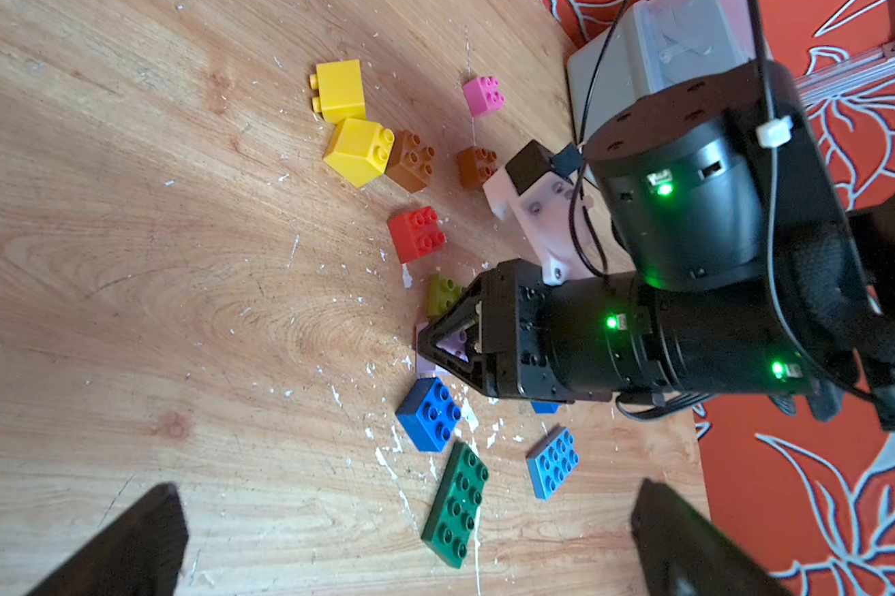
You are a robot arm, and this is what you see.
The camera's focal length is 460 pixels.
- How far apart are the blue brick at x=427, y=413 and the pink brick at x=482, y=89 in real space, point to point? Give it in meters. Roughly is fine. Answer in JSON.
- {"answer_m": 0.29}
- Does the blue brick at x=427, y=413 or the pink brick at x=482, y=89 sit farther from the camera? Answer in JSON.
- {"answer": "pink brick"}
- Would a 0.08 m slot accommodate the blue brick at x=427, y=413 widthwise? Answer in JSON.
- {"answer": true}
